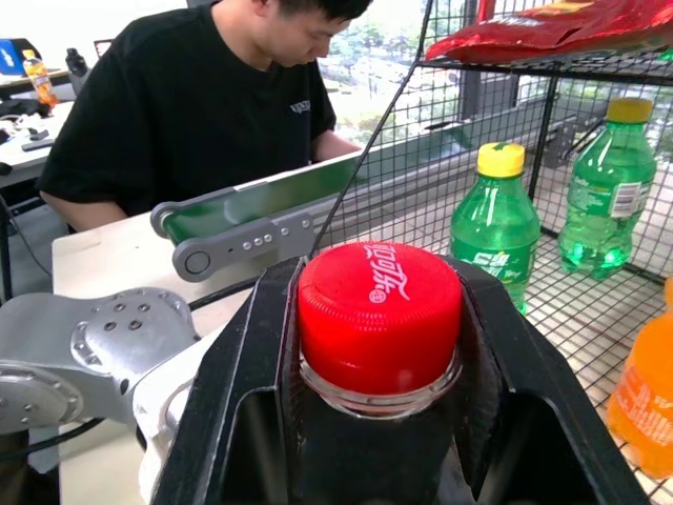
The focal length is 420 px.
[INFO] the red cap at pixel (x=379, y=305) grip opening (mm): 28
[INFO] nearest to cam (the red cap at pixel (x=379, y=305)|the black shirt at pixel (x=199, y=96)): red cap
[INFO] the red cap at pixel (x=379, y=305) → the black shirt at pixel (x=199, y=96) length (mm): 755
